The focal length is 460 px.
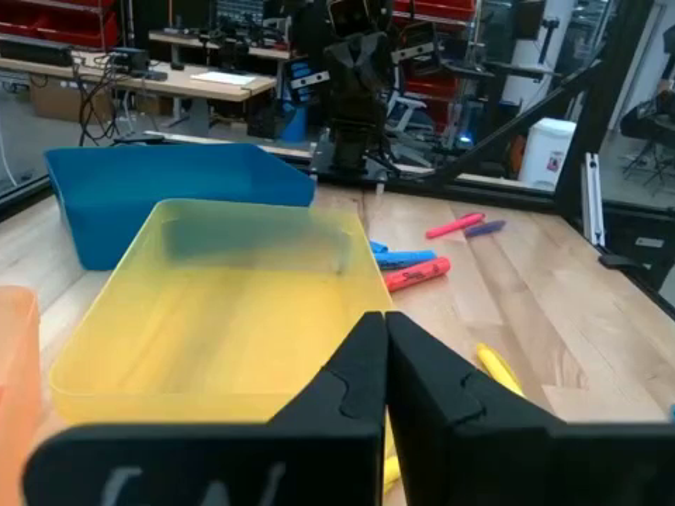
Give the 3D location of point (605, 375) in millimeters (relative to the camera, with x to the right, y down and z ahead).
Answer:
(224, 103, 373)

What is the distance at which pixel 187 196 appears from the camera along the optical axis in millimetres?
619

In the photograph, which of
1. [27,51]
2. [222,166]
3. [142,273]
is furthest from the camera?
[27,51]

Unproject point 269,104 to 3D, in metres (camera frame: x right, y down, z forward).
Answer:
(-0.365, -0.795, 2.450)

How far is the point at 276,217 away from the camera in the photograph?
443 mm

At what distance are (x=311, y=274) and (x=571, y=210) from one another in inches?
19.73

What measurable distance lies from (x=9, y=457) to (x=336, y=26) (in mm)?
518

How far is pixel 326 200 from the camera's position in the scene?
0.668 m

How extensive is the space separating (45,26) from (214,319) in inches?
221.04

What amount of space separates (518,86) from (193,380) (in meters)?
4.404

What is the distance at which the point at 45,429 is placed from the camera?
10.46 inches

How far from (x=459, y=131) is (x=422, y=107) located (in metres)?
0.437

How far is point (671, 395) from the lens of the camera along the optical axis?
0.361m

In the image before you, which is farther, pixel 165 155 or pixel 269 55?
pixel 269 55

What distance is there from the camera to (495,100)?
3.998m

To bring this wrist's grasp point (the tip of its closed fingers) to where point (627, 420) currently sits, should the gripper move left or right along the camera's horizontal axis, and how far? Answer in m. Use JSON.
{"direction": "right", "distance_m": 0.202}

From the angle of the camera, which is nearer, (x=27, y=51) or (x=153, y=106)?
(x=27, y=51)

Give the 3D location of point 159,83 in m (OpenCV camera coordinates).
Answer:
(-0.737, -0.702, 1.896)

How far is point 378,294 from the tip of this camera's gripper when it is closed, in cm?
22.6

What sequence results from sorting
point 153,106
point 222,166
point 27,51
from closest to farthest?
point 222,166 < point 27,51 < point 153,106

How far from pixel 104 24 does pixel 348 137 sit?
497.4 cm

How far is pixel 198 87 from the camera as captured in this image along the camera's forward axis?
76.12 inches

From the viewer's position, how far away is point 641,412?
33.9 cm

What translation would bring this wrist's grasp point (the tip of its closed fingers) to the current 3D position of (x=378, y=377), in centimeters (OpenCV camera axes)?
(-0.5, 0.0, -3.7)

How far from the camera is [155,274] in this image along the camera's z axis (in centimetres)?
40.1

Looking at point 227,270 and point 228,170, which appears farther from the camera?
point 228,170

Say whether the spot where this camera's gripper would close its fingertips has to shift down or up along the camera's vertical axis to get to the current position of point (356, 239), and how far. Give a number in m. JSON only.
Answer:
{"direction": "up", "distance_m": 0.033}
